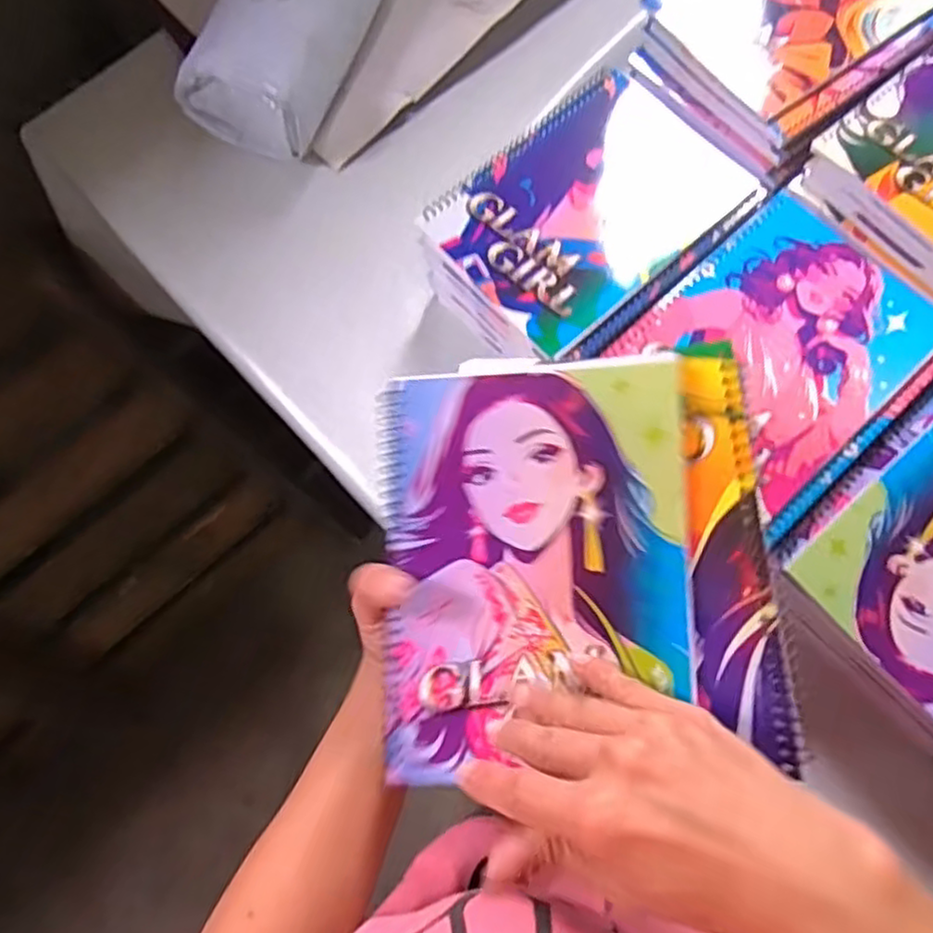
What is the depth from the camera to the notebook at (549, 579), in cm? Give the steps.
Edge pixels: (492, 360), (492, 759)
Real size parallel to the image plane ≈ 19.2 cm
Size in pixels = 759 - 360 = 399 px
Focal length ≈ 710 px
Depth = focal length · real size / size in pixels = 710 · 19.2 / 399 = 34.2 cm
